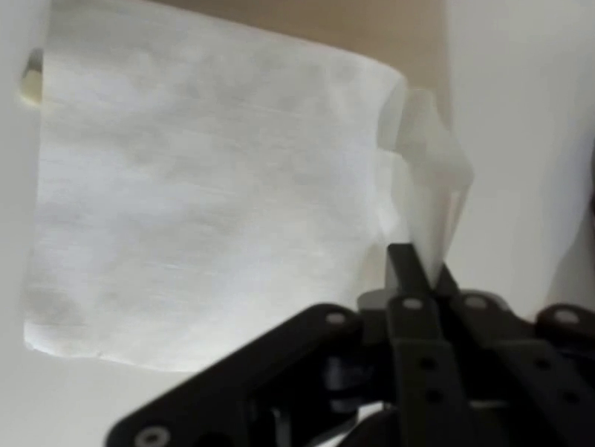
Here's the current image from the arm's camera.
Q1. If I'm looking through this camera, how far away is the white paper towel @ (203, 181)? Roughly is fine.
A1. Depth: 19 cm.

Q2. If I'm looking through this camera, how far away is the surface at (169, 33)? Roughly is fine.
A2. Depth: 17 cm.

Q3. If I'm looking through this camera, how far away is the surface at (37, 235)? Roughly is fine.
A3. Depth: 19 cm.

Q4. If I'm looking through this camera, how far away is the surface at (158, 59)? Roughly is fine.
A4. Depth: 17 cm.

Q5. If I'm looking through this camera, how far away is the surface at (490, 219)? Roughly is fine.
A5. Depth: 22 cm.

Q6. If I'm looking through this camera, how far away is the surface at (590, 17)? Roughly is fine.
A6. Depth: 20 cm.

